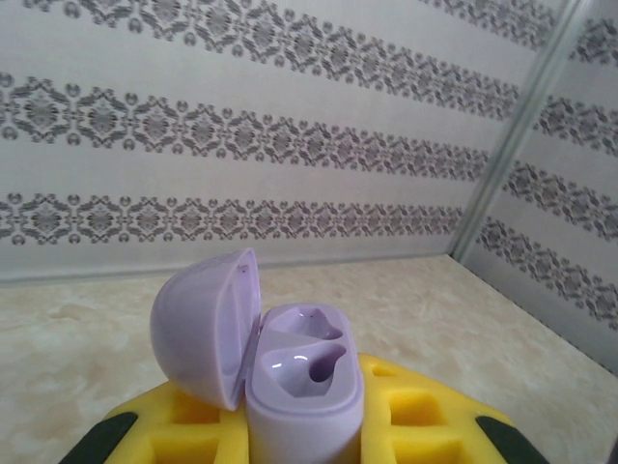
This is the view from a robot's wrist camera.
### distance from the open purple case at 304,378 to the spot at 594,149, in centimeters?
Around 81.9 cm, point to point.

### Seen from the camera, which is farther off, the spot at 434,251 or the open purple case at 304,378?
I think the spot at 434,251.

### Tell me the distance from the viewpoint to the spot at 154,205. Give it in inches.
I'd say 20.6 in.

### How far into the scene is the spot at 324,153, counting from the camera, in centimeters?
Close to 61.5 cm.

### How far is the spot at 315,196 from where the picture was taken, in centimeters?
I'd say 65.0 cm.

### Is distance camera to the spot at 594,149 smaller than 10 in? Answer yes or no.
no

